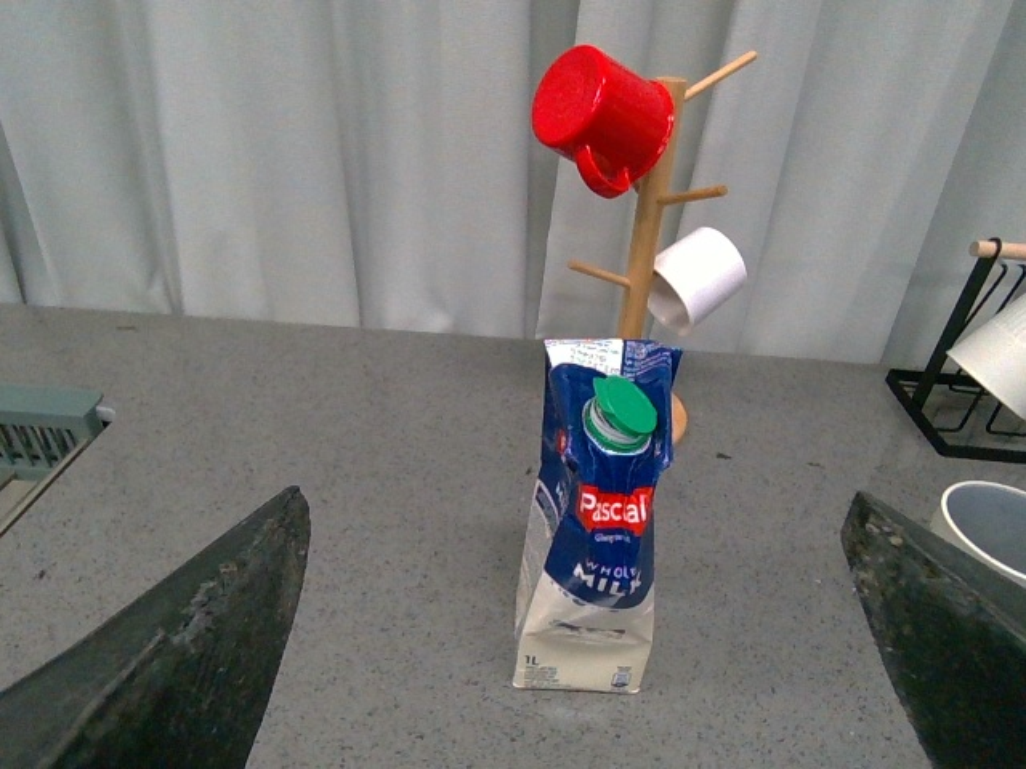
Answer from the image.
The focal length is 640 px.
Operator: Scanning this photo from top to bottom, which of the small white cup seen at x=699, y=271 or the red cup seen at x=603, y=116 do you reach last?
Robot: The small white cup
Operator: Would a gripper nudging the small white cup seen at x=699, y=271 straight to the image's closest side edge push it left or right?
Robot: Right
